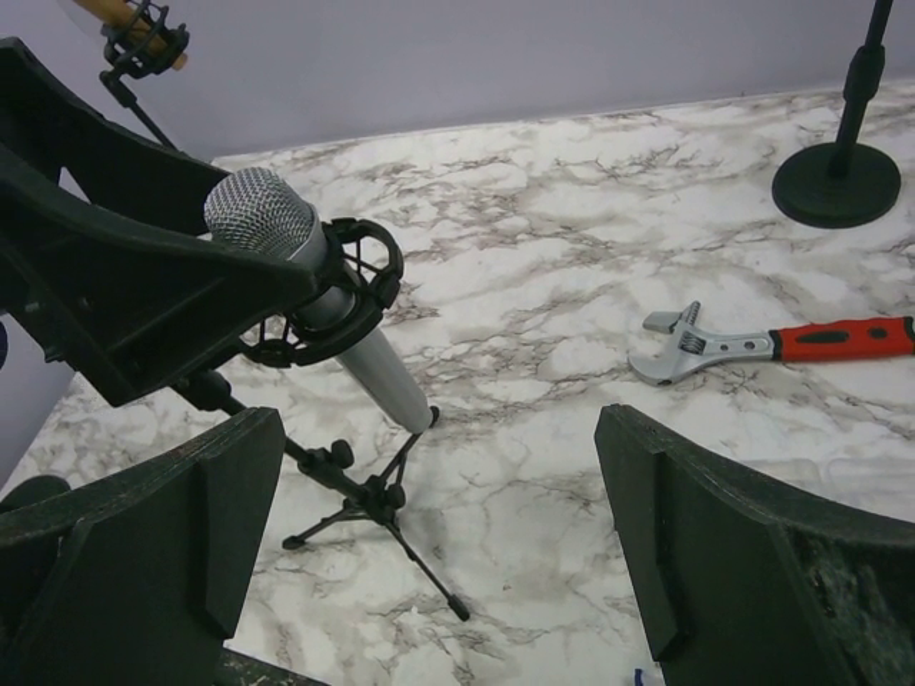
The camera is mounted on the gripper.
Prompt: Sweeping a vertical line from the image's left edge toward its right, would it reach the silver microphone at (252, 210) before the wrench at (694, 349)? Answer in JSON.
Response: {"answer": "yes"}

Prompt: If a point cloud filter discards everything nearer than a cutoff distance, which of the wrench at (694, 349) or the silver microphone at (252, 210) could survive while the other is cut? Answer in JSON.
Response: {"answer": "the wrench"}

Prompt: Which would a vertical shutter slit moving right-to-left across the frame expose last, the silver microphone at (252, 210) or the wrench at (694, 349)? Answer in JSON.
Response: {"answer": "the silver microphone"}

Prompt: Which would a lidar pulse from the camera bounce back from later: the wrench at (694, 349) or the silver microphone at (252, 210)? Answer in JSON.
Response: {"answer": "the wrench"}

